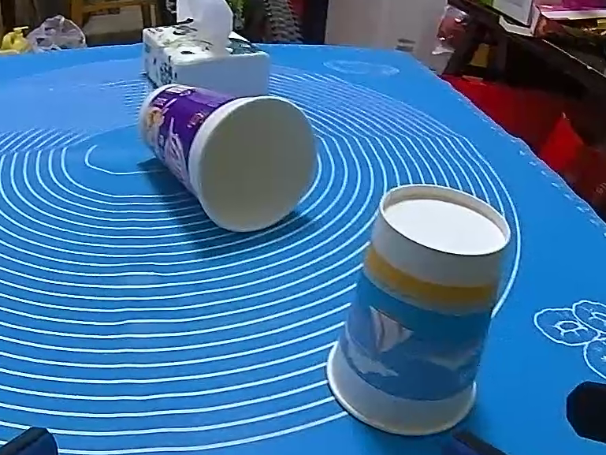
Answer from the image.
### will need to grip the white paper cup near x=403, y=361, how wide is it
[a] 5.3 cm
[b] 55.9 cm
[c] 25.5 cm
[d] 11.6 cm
a

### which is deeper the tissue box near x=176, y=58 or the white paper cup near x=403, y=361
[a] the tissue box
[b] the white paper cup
a

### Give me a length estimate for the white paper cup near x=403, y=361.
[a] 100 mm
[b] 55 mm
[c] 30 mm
a

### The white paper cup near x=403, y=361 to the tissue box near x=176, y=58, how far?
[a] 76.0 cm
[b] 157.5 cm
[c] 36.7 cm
c

